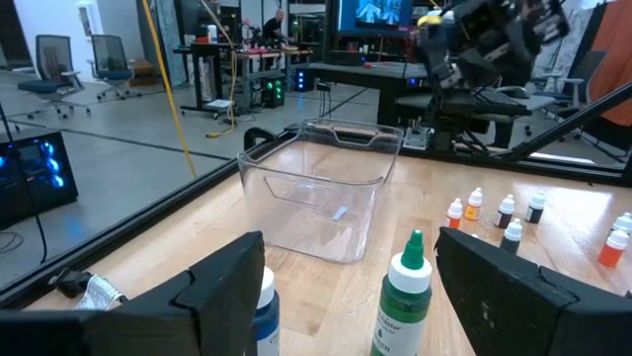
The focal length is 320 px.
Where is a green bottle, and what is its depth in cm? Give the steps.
Location: (407, 292)
Edges: (381, 290), (429, 299)
Size in pixels = √((429 - 381)² + (299 - 290)²) = 49 px
Actual size ≈ 3.2 cm
Distance from the camera = focal length × actual size / size in pixels = 320 × 3.2 / 49 = 20.9 cm
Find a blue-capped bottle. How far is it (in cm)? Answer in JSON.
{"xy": [267, 311], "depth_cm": 20.6}
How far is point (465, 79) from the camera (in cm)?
51.2
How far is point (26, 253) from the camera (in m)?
1.642
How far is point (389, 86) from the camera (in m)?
1.091
